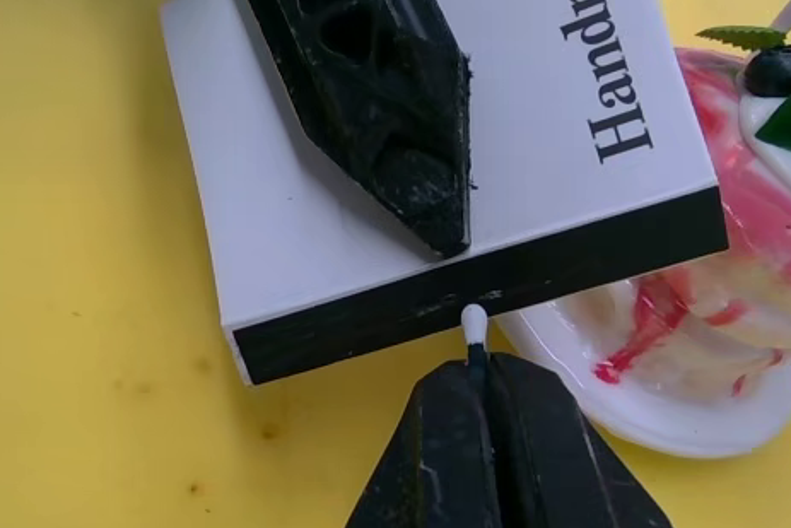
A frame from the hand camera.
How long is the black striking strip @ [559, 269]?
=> 80 mm
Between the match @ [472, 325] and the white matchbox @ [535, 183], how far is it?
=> 25 mm
